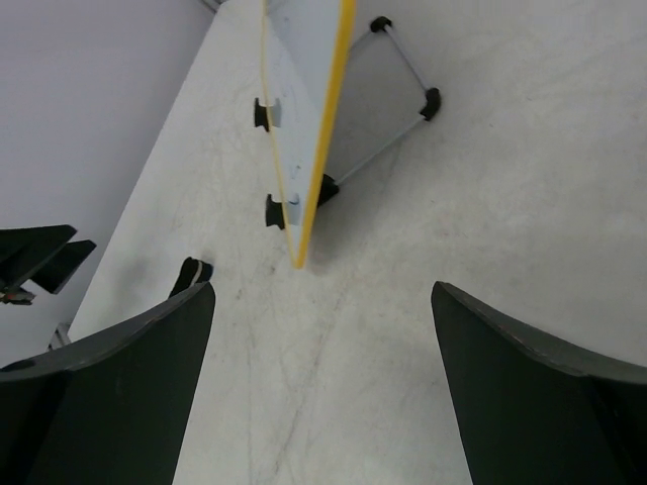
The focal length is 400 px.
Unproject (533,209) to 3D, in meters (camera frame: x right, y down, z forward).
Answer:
(0.120, -0.022, 0.225)

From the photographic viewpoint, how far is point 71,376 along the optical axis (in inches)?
2.64

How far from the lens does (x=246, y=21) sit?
65.7cm

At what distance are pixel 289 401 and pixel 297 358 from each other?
32 mm

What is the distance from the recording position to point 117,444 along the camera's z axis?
0.082 m

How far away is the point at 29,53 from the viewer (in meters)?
0.644

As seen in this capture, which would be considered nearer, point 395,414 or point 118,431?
point 118,431

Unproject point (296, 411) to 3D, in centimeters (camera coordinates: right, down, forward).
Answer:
(-2.0, 12.0, 28.8)

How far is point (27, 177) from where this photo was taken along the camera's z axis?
0.672 metres

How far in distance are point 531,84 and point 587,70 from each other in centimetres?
3.1

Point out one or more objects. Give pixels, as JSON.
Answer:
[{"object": "wire stand", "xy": [432, 101]}]

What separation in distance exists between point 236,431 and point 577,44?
1.214 ft

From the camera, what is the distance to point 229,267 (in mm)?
418

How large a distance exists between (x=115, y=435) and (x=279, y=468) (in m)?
0.232

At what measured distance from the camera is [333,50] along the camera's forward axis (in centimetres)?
17.0

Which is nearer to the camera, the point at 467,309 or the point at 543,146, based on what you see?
the point at 467,309

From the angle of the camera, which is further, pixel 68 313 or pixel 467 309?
pixel 68 313

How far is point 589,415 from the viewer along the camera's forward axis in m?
0.061
